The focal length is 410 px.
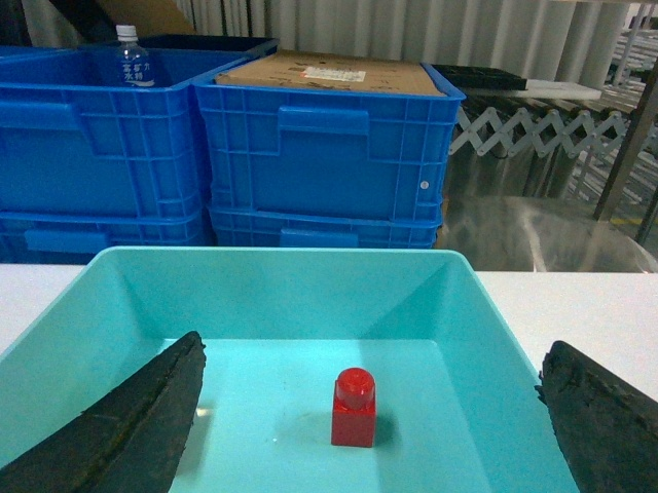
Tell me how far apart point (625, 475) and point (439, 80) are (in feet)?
2.004

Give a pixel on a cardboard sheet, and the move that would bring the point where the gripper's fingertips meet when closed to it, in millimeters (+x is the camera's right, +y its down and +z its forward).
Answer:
[335, 75], offset (-7, -300, 525)

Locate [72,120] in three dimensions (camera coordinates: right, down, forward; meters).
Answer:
(-0.281, -0.147, 0.440)

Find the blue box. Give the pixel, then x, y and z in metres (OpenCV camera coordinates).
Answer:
(277, 288), at (-0.053, 0.029, 0.377)

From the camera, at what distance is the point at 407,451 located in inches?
11.83

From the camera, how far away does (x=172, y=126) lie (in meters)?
0.464

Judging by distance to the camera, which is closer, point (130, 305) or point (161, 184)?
point (130, 305)

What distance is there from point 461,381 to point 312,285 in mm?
151

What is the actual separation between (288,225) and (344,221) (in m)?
0.075

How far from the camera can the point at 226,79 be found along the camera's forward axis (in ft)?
1.612

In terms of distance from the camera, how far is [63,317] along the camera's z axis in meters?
0.290

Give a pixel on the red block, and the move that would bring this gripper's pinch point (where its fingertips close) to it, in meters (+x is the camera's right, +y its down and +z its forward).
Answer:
[354, 409], offset (0.004, 0.083, 0.183)

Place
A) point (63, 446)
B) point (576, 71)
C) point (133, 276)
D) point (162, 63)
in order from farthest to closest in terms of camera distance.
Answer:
point (576, 71)
point (162, 63)
point (133, 276)
point (63, 446)

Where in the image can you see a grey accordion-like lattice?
[524,133]

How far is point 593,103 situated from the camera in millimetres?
1276

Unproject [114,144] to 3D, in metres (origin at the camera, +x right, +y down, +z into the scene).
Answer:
(-0.250, -0.128, 0.468)

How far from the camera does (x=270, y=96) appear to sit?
1.539ft

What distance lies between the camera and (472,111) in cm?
118.7

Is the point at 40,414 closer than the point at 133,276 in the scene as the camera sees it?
Yes

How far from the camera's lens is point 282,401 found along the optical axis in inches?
13.28

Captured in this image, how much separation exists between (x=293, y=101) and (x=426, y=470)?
0.391m
